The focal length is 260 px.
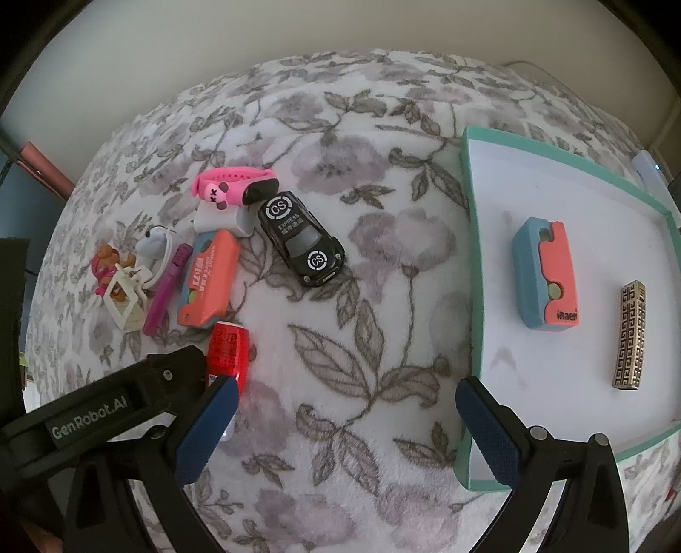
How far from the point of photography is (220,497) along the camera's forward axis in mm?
132

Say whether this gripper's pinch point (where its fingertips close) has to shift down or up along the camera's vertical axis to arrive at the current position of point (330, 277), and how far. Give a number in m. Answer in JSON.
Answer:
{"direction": "up", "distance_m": 0.050}

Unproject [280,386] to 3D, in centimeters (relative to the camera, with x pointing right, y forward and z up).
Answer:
(-3.9, 14.9, -5.2)

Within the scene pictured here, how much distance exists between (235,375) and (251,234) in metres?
0.10

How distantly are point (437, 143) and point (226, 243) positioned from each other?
175 millimetres

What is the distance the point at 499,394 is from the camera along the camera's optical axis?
12.4 centimetres

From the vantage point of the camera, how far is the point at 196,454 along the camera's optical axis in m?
0.06

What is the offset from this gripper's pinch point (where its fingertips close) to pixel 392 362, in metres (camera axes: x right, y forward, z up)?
(0.025, 0.014, 0.002)

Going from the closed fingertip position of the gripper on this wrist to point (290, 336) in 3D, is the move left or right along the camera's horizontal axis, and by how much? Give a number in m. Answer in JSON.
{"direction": "left", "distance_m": 0.034}

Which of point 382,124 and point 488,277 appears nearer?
point 488,277

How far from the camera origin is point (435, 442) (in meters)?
0.13

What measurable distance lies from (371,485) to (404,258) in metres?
0.14

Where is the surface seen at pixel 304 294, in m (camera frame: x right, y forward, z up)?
(-0.025, 0.162, 0.003)

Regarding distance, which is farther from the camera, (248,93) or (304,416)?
(248,93)

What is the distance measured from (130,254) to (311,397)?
23.3 cm

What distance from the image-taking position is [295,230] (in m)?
0.15

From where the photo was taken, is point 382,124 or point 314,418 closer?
point 314,418

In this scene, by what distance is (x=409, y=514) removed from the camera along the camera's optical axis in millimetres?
114

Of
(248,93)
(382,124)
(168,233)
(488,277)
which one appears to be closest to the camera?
(488,277)

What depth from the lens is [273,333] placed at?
0.16m

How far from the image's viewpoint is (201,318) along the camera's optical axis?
0.482 feet

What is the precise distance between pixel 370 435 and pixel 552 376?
0.12 meters

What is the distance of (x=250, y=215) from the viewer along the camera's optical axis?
0.18 m

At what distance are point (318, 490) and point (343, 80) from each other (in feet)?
1.27

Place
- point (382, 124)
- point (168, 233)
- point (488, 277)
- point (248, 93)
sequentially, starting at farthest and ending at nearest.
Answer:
point (248, 93)
point (382, 124)
point (168, 233)
point (488, 277)

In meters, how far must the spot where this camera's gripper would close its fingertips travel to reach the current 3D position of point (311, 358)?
0.03

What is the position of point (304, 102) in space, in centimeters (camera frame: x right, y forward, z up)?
(-4.3, 22.1, 21.3)
